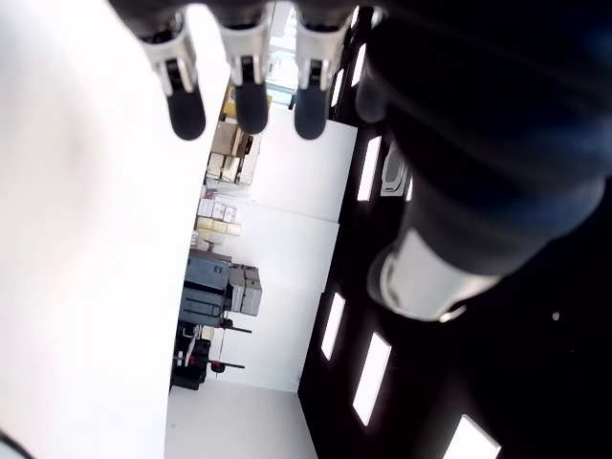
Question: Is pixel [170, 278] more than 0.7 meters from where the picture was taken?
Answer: no

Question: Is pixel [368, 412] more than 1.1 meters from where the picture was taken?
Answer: yes

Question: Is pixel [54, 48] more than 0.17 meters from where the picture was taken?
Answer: no

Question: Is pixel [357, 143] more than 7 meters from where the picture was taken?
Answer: no

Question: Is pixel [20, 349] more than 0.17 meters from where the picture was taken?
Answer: no

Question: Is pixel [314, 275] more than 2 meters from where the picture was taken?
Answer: yes

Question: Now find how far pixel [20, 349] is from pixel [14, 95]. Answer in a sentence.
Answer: I'd say 0.095 meters.

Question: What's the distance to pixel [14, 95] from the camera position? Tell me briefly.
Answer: About 0.088 meters.

